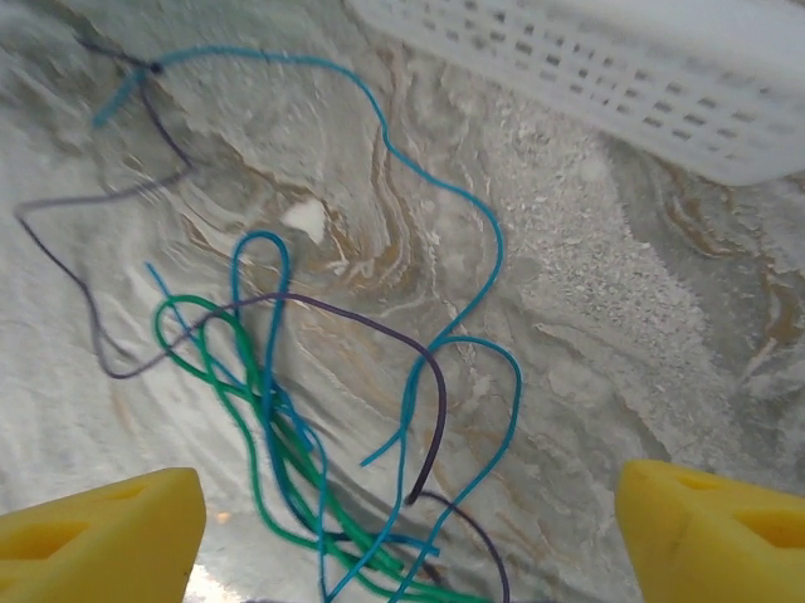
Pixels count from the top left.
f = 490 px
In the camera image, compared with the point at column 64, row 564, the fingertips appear higher.
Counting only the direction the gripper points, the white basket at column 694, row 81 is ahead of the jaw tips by 8.4 cm.
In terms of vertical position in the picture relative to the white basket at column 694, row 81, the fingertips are further down.
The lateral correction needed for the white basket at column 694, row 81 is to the right.
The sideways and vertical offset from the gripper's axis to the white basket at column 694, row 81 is 8.3 cm right and 7.0 cm up.
